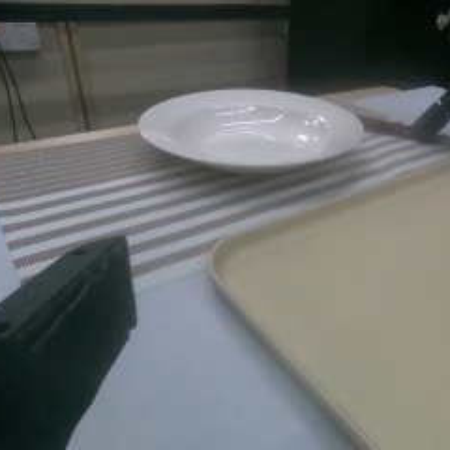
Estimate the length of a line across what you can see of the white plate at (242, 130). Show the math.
Physical size ≈ 20.3 cm
Edges: (141, 131), (362, 131)
Size in pixels = 362 − 141 = 221 px
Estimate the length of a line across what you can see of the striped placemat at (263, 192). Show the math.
Physical size ≈ 34.6 cm
Edges: (4, 233), (413, 169)
Size in pixels = √((413 − 4)² + (233 − 169)²) = 414 px
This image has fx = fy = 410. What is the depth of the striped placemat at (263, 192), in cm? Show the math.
Depth = focal length × physical size / size in pixels = 410 × 34.6 / 414 = 34.3 cm
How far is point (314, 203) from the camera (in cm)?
33.4
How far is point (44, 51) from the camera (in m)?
1.261
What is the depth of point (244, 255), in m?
0.263
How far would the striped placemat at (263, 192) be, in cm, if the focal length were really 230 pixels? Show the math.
Depth = focal length × physical size / size in pixels = 230 × 34.6 / 414 = 19.2 cm
